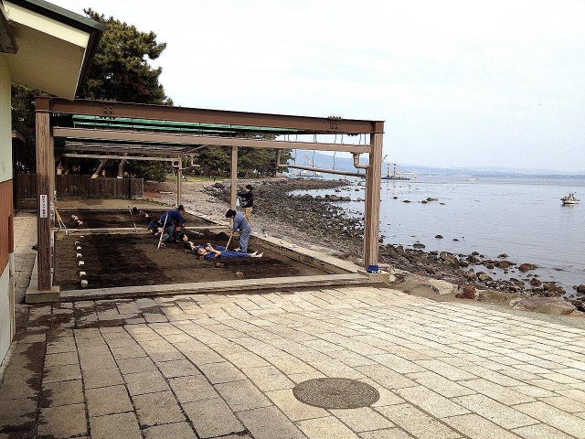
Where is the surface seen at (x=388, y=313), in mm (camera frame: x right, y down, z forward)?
(1484, 1456, 7750)

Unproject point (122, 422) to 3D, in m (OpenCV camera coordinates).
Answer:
(-1.26, 1.51, 3.70)

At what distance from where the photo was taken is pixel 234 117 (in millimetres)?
9469

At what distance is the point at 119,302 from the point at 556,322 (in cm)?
669

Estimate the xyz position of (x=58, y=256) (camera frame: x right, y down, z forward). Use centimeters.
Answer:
(-541, 85, 1152)

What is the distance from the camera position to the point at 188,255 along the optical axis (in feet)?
39.4

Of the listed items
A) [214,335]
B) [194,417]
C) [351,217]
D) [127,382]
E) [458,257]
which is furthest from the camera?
[351,217]

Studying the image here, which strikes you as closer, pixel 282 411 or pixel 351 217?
pixel 282 411

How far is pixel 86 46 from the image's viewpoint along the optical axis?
4195 millimetres

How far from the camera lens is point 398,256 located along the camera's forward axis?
22.5 metres

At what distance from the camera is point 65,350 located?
5445 mm

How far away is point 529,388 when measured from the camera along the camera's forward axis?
14.9 feet

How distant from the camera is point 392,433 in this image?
11.8 ft

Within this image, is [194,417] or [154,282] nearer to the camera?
[194,417]

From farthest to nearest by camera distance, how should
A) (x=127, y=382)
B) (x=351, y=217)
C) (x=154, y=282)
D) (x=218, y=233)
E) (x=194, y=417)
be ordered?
(x=351, y=217), (x=218, y=233), (x=154, y=282), (x=127, y=382), (x=194, y=417)

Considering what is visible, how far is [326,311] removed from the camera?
786 cm

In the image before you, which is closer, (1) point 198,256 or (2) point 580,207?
(1) point 198,256

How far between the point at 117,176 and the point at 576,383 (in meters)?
31.3

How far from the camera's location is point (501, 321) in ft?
24.2

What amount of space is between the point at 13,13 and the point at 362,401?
165 inches

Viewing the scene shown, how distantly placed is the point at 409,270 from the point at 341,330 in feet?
44.8

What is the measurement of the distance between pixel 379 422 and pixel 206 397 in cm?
144

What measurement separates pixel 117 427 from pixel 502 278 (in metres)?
18.7
